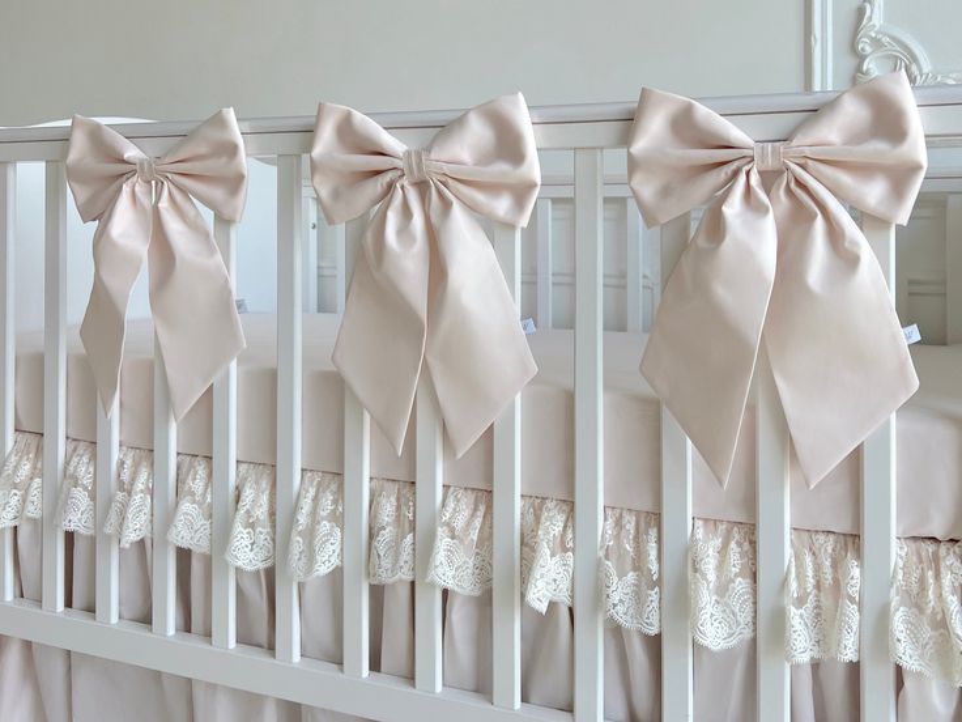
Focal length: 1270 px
The actual length of the wooden crib slat at (286, 395) is close to 48.9 cm.
Physically, the crib slat at (590, 436) is about 50.7 cm in length.
In real life, the bow tail at (715, 322) is about 25.1 cm long.
Depth comparison of the wooden crib slat at (286, 395) and the beige satin bow at (782, 266): the farther is the wooden crib slat.
